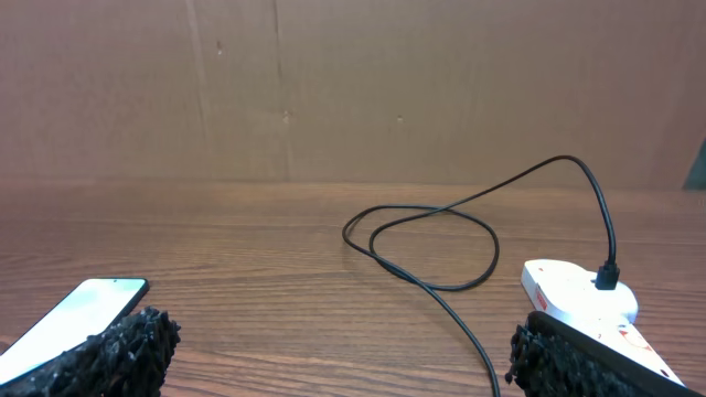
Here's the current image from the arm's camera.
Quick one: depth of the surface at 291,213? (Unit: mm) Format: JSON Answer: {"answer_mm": 537}
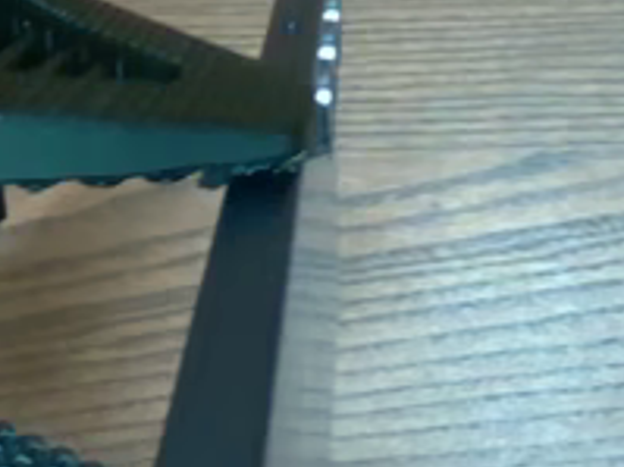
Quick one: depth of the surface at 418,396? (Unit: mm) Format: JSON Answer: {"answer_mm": 330}
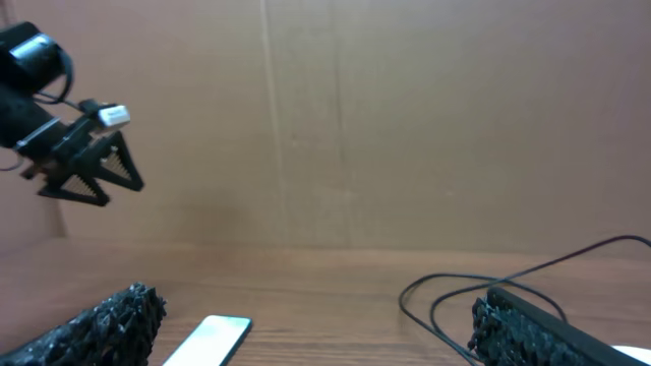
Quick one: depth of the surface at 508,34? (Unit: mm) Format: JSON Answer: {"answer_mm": 514}
